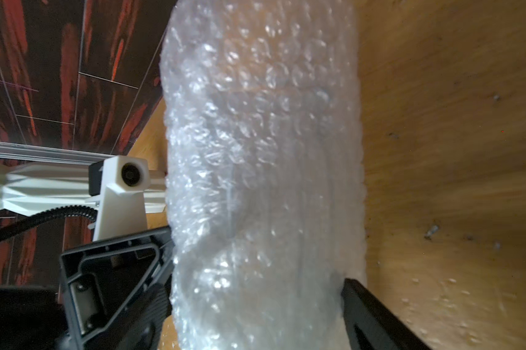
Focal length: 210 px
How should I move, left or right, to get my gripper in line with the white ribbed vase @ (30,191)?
Left.
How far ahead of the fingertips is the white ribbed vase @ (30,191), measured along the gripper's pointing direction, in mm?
185 millimeters.
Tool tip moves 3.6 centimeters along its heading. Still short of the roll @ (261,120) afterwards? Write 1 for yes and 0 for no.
0
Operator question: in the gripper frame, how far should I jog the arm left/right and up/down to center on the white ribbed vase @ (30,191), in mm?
Left by 308 millimeters, then down by 59 millimeters.
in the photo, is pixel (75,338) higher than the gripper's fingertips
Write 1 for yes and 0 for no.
0.
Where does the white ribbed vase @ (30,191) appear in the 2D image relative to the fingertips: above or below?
Above.
